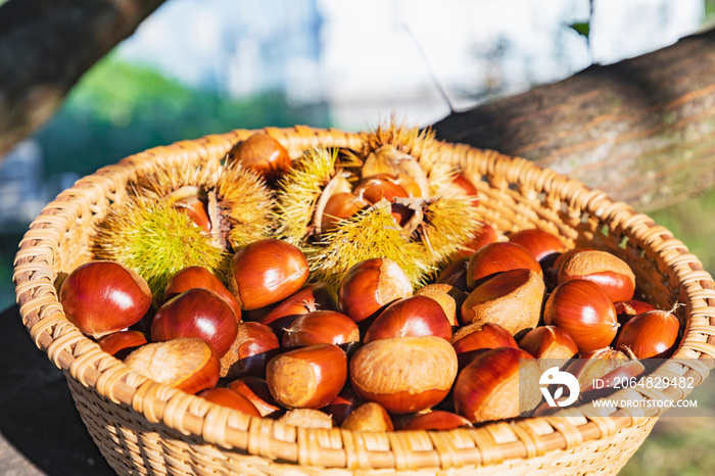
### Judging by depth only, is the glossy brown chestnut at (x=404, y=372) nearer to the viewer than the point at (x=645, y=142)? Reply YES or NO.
YES

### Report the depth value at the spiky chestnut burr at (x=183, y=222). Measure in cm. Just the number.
36.3

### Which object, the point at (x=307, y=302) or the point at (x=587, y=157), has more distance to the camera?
point at (x=587, y=157)

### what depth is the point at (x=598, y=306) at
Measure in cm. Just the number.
33.9

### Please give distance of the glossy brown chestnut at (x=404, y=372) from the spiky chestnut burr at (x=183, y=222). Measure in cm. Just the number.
11.6

